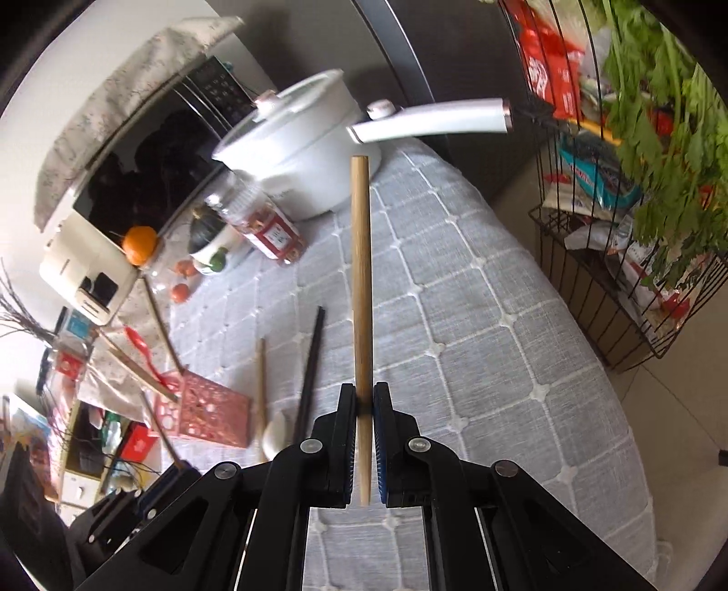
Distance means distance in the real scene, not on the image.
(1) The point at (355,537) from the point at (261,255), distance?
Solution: 41.8 centimetres
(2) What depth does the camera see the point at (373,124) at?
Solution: 29.1 centimetres
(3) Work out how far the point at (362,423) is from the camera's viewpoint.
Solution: 11.4 centimetres
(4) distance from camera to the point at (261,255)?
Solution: 43.6 centimetres
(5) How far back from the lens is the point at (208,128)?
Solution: 42.2 centimetres
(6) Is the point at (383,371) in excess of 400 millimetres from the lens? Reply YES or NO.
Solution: NO
